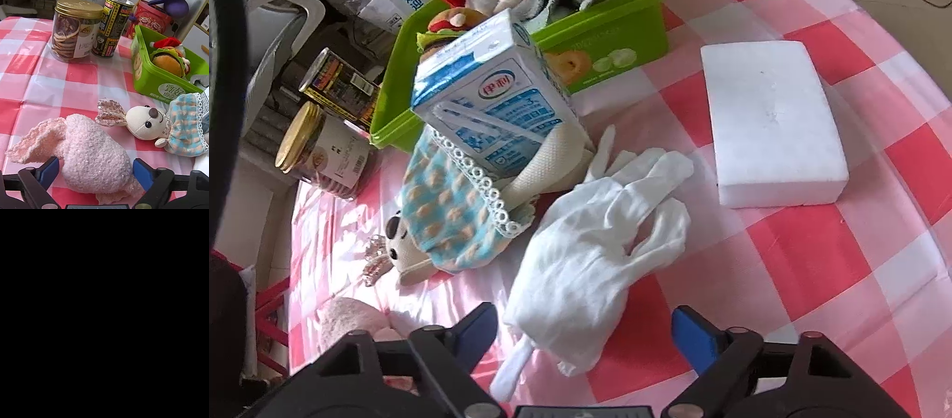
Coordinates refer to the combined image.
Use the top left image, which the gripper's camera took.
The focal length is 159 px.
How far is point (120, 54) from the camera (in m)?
0.338
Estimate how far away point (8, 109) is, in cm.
19.5
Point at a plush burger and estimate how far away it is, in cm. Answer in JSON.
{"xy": [168, 60], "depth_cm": 26.9}
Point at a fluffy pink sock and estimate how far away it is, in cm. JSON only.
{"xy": [89, 151], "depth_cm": 13.6}
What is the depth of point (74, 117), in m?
0.160
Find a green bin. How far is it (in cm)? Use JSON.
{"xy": [153, 81], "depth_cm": 24.9}
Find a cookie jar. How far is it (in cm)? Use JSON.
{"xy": [74, 32], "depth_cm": 22.6}
